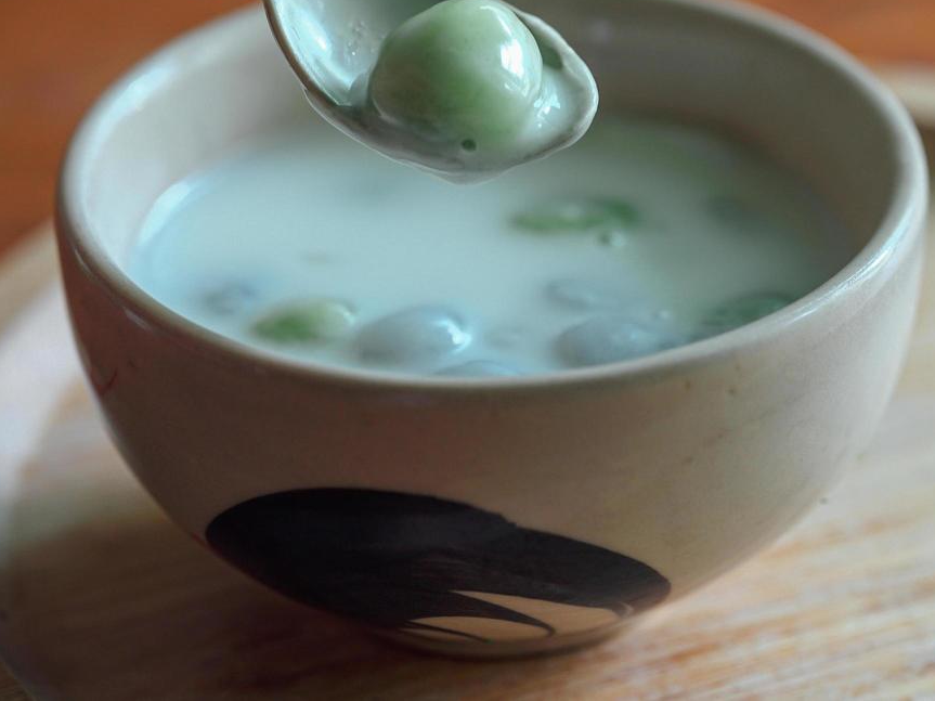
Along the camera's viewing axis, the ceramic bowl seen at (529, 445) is 0.277 m out.
